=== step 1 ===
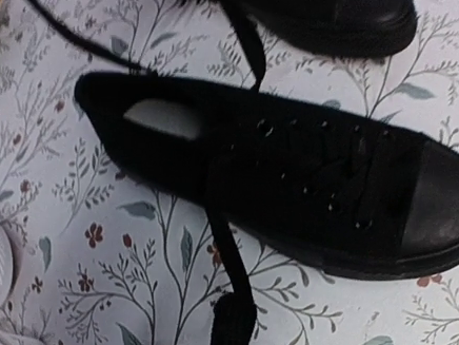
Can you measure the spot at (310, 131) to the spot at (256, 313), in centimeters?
~11.4 centimeters

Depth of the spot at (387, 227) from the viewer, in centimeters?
~16.4 centimeters

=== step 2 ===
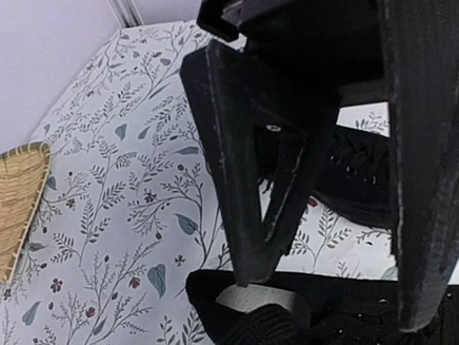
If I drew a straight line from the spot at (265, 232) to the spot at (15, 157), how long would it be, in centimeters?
~47.1 centimeters

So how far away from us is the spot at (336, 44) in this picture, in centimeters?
~10.3 centimeters

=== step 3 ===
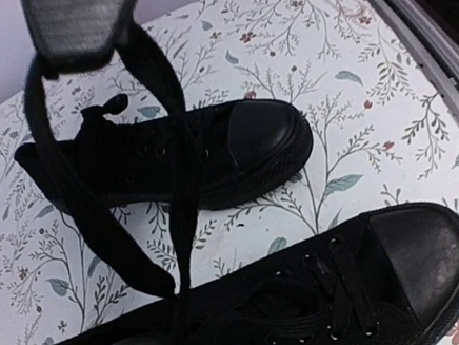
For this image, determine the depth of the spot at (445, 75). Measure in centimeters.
~27.3 centimeters

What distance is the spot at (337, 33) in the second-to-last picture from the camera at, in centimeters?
~9.4 centimeters

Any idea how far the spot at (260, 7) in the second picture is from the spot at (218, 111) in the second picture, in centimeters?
~3.5 centimeters

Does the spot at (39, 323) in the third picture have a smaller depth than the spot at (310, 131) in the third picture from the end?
no

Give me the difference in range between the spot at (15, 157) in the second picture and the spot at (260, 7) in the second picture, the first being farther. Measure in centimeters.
~36.4 centimeters

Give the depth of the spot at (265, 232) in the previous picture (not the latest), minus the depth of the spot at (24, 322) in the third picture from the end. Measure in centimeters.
-11.4 centimeters

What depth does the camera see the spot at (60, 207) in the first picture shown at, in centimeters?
~26.3 centimeters

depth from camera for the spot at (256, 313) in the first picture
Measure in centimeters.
~20.9 centimeters

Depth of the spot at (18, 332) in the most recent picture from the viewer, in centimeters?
~26.9 centimeters

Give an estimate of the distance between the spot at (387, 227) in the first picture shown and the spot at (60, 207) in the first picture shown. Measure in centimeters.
~23.5 centimeters

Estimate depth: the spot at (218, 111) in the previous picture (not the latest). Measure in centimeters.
~11.2 centimeters

